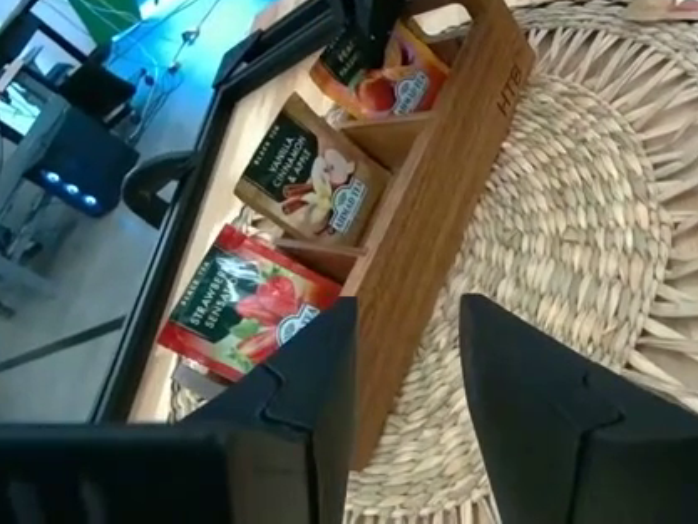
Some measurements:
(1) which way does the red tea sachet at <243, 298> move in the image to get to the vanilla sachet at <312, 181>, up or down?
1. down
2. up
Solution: 2
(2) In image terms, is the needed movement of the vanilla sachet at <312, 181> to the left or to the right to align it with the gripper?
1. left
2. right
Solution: 2
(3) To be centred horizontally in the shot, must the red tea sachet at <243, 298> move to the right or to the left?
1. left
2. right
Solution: 2
